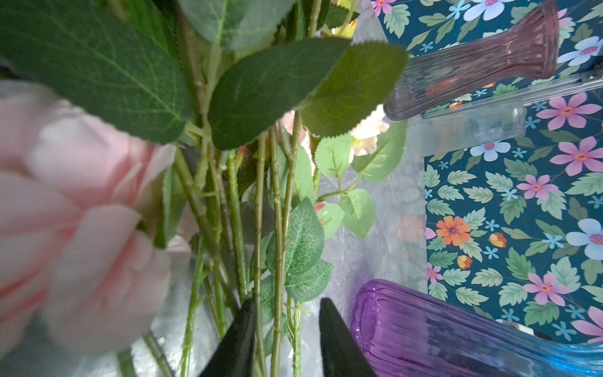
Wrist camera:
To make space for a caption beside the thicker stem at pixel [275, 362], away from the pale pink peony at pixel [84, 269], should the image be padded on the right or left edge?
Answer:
Right
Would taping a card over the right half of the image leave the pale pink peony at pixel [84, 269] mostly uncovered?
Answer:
Yes
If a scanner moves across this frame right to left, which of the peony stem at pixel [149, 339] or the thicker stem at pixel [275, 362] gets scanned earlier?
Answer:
The thicker stem
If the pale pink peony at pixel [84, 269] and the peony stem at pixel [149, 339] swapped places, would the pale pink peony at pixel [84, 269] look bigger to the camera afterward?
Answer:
No
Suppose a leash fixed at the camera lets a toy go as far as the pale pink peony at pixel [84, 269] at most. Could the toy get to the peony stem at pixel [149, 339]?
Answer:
No
